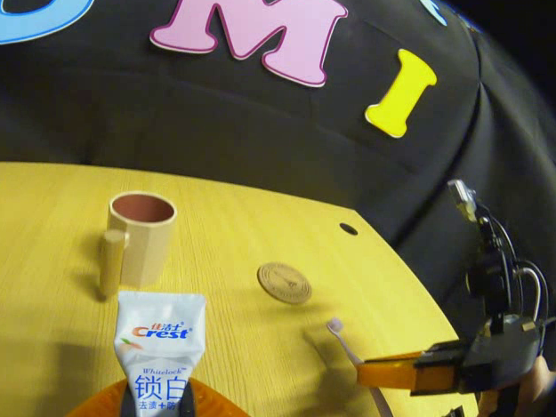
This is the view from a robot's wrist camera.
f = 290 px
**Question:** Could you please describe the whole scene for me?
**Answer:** A light yellow wooden table holds a mug, a round coaster and what looks like a toothbrush, while a white tube is held at the bottom of the view. Behind the table is a dark cloth backdrop with large colorful letters on it. Another gripper with orange parts and black cables can be seen on the right.

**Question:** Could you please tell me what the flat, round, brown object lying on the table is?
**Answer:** It appears to be a coaster with a circular pattern.

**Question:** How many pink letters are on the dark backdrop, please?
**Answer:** Just one.

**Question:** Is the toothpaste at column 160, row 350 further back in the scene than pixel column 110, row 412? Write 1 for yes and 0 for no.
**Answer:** 1

